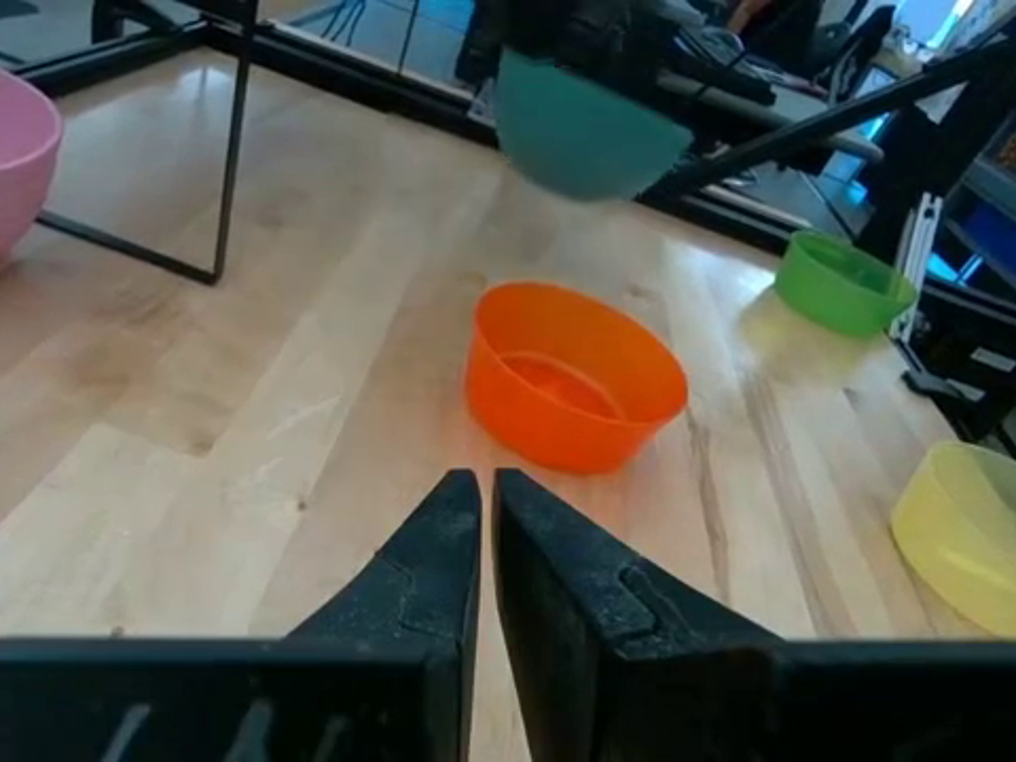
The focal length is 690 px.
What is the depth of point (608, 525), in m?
0.314
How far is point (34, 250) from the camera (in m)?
0.345
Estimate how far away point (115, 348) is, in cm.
30.7
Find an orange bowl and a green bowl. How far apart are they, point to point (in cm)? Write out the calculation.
Orange bowl: pixel (576, 382), depth ~ 39.8 cm
Green bowl: pixel (839, 286), depth ~ 59.0 cm
Difference in the image plane ~ 28.4 cm
Depth difference = 59.0 - 39.8 = 19.2 cm
Total distance = sqrt(difference in the image plane**2 + depth difference**2) = sqrt(28.4**2 + 19.2**2) = 34.3 cm
